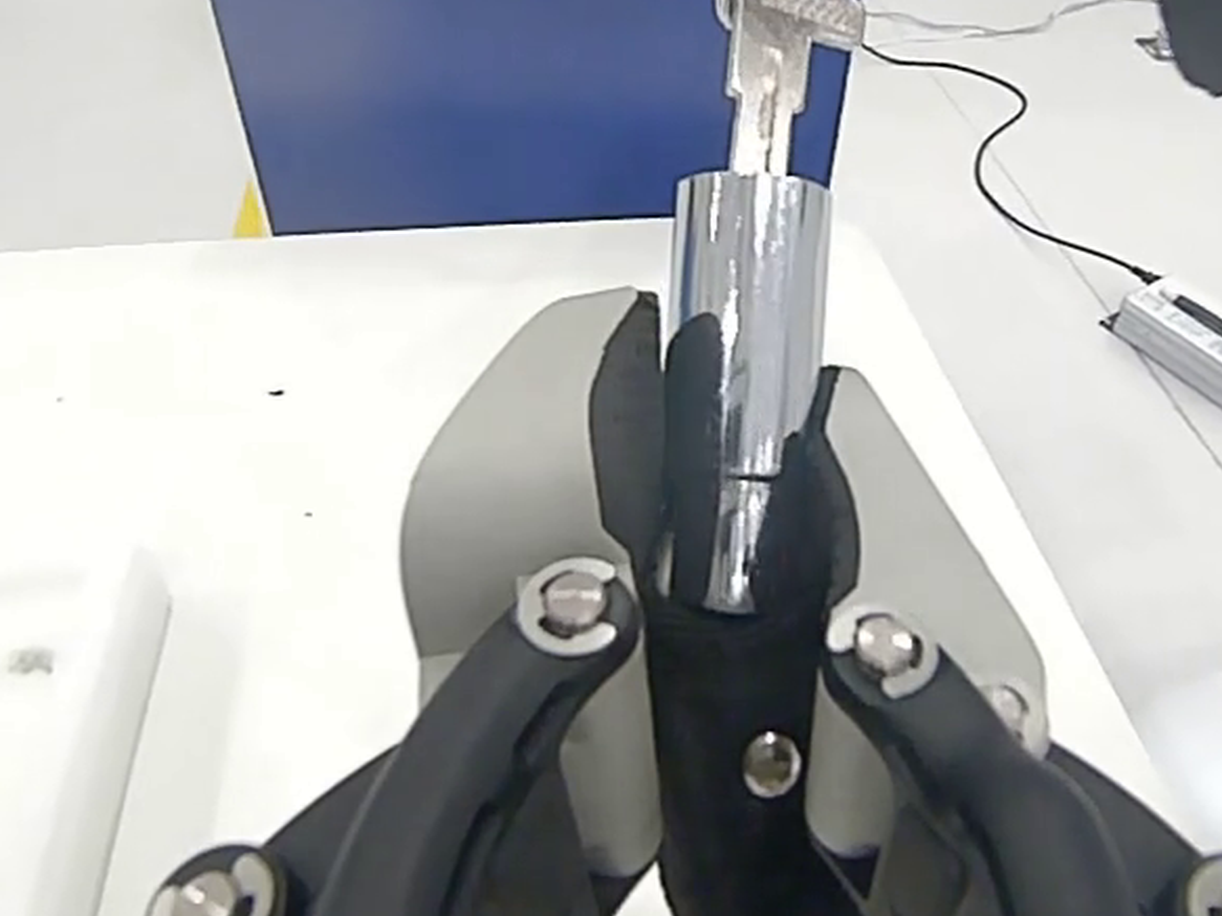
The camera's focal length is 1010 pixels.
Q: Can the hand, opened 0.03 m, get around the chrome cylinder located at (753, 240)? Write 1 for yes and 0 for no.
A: 1
